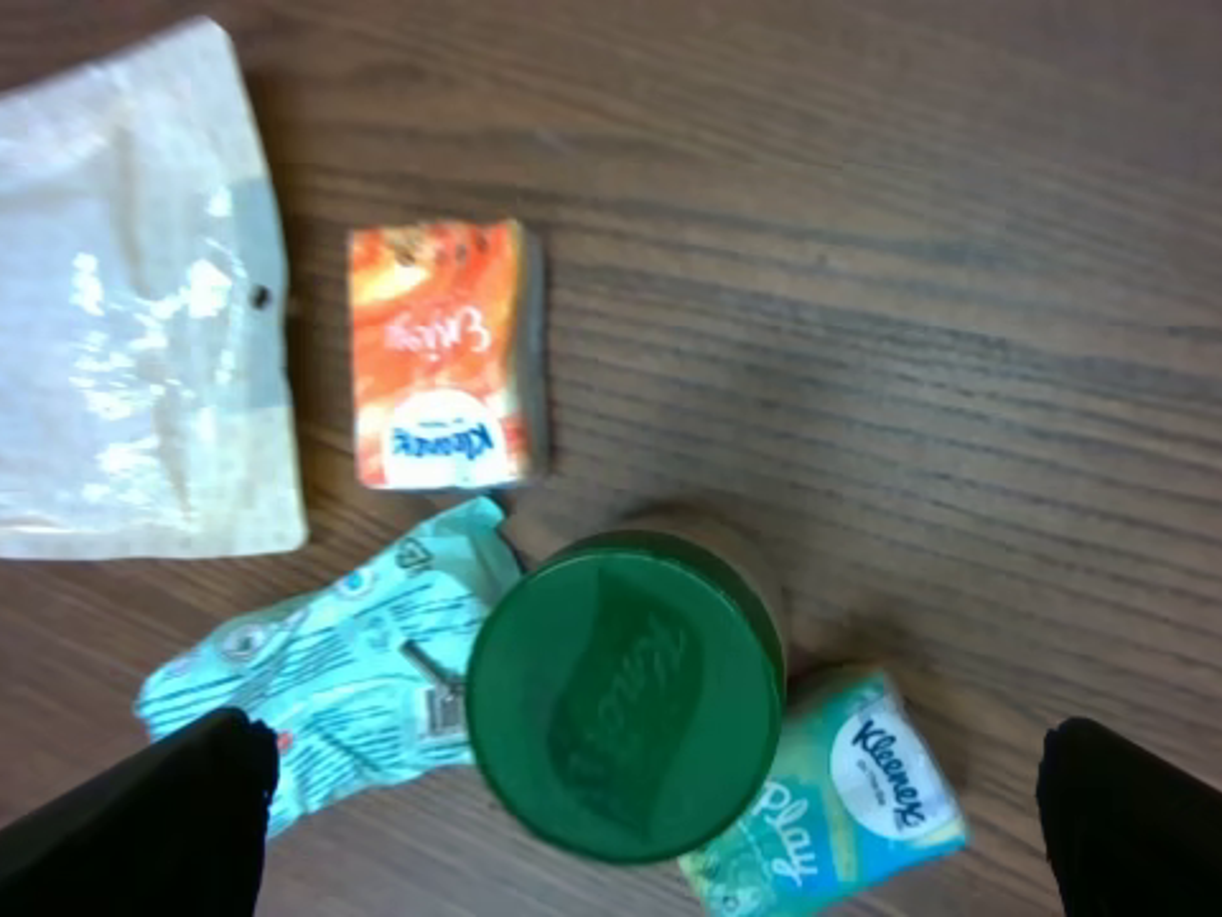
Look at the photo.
Given the location of the green cap at (625, 678), what camera-frame translation (left/right, up/down, forward/back) would bring the small orange packet at (444, 276) to it? Use cm.
=> 5 cm to the right, then 9 cm down, then 6 cm back
Could you check if the teal packet at (337, 663) is to the left or right of the green cap at (625, 678) in this image?
=> left
So the gripper opens to 10 cm. Is the small orange packet at (444, 276) too wide for it? True or false?
=> false
